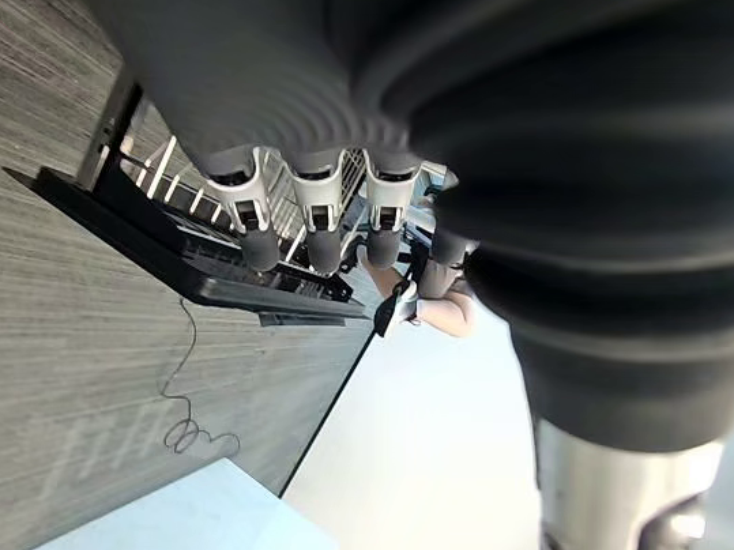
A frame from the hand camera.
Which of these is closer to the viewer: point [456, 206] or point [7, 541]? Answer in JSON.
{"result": "point [456, 206]"}
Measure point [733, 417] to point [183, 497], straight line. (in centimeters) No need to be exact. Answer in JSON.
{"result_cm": 198}
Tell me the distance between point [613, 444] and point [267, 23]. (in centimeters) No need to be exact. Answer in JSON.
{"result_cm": 9}
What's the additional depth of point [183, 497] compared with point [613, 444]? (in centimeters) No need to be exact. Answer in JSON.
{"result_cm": 157}
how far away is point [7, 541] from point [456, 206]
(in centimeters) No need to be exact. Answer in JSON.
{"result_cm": 163}
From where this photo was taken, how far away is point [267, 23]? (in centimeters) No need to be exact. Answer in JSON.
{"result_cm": 7}
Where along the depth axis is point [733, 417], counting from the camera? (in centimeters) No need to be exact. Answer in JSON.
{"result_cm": 7}
